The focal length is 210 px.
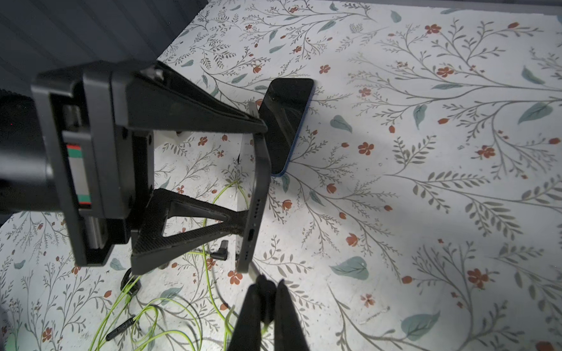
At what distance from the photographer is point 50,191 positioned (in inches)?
3.26

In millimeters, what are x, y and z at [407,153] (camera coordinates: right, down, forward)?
(135, -22, 238)

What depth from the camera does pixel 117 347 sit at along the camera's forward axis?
227mm

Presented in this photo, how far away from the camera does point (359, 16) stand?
1.153 ft

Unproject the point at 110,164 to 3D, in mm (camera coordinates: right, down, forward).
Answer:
(-69, -4, 83)

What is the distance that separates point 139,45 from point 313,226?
568mm

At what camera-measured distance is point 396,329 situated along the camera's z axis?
179 millimetres

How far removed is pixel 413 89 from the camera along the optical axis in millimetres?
269

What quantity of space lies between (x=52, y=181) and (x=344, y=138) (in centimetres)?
25.3

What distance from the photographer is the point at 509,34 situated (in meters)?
0.265

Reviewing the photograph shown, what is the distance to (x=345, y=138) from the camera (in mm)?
264

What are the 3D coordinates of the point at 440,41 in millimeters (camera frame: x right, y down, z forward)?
(206, -162, 288)

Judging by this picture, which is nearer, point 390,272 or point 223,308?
point 390,272

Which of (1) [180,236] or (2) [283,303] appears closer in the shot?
(2) [283,303]

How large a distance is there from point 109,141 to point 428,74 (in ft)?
1.080

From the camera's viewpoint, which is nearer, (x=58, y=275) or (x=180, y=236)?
(x=180, y=236)

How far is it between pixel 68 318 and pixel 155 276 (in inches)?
5.18

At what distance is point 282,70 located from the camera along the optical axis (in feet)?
1.141

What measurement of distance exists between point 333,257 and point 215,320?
0.134 meters

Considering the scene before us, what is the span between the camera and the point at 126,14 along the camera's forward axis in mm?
456

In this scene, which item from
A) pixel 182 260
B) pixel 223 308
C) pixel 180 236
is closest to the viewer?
pixel 180 236

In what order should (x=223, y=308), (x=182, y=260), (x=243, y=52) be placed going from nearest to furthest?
1. (x=223, y=308)
2. (x=182, y=260)
3. (x=243, y=52)

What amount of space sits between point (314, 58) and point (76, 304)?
0.461 m
